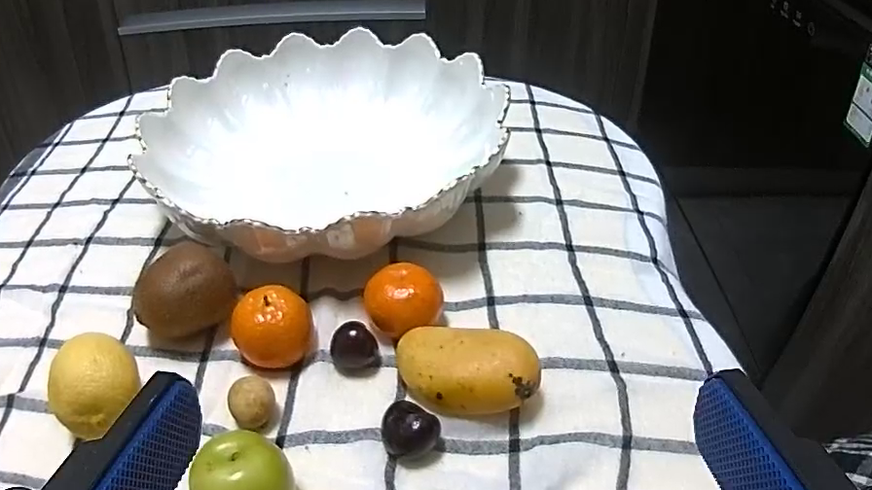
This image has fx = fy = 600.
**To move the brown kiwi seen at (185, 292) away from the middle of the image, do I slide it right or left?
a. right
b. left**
b.

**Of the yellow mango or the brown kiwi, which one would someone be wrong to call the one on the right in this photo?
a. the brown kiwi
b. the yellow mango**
a.

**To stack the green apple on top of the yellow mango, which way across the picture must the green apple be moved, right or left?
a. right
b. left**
a.

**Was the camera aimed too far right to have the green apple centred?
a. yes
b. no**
a.

